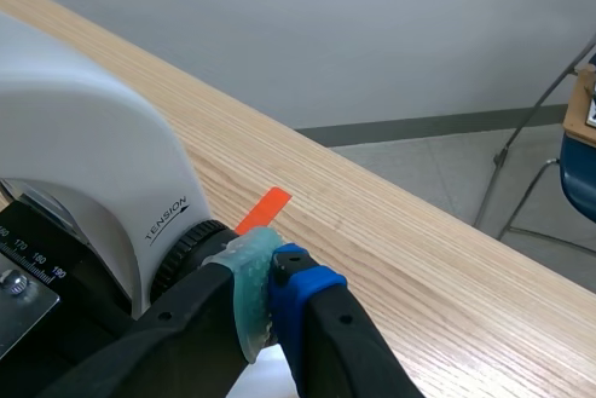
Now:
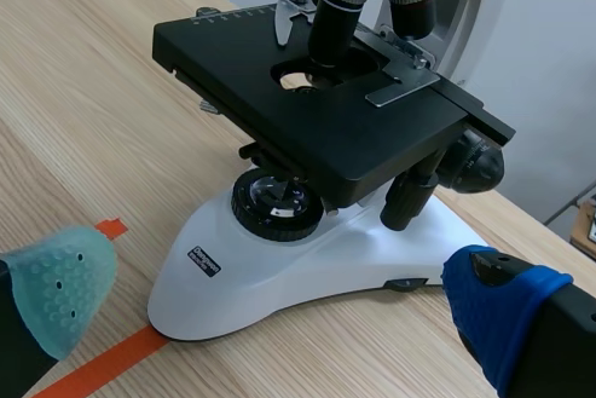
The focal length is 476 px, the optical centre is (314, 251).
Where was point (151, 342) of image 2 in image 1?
out of view
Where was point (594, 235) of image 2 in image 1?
[593, 118]
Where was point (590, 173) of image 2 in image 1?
[591, 22]
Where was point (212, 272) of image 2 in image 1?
out of view
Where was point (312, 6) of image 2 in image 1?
out of view
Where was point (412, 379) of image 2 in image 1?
out of view
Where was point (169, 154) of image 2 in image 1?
out of view
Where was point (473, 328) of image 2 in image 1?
on the gripper
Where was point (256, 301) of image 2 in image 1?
out of view
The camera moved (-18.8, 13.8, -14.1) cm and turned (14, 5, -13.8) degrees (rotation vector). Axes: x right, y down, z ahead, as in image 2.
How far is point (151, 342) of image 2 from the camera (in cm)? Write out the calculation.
Same point in image 1: out of view, so can't triangulate
Depth ~ 33.0 cm
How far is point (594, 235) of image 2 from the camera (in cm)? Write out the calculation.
Same point in image 1: (593, 118)
Lens distortion: small
With the camera's turn undone = (593, 118) rotated by (-14, -5, 13.8) degrees = (543, 300)
Shift in y = 300 - 235 = 65 px
Pixels from centre = 300 - 251 = 49 px
Depth = (focal length * move down - pixels from centre * move ahead) / shift = (476 * 13.8 - 49 * (-14.1)) / 65 = (6568.8 - (-690.9)) / 65 = 7259.7 / 65 = 111.7 cm
